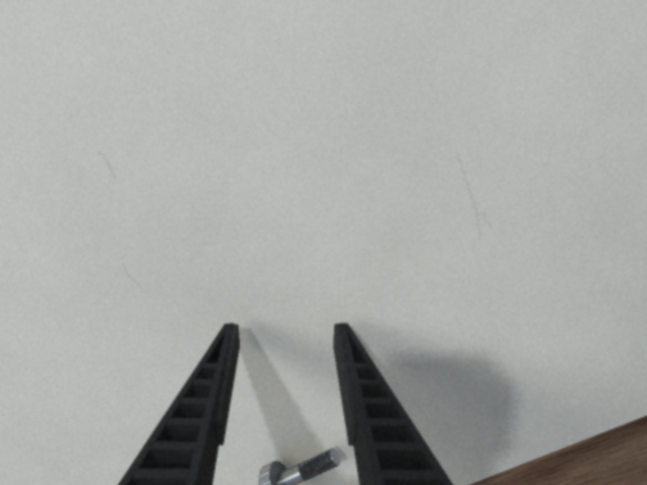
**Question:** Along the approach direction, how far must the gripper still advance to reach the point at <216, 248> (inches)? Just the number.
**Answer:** 0.2

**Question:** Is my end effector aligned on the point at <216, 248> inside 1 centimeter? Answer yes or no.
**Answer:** no

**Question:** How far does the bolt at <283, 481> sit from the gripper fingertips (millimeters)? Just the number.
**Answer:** 62

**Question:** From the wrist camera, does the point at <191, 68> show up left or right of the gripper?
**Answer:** left

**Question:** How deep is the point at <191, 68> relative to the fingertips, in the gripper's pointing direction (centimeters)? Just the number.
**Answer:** 0.6

